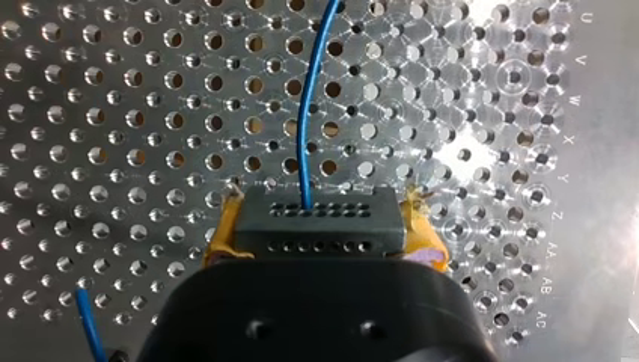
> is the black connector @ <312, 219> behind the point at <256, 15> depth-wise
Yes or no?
No
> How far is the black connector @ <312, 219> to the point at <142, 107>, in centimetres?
I'd say 15.3 centimetres.
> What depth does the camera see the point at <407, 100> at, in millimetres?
About 228 millimetres from the camera.
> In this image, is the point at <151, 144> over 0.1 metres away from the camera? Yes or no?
Yes
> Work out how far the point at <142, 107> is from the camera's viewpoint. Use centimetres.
Roughly 22.9 centimetres.
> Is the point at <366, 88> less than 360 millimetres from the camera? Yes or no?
Yes
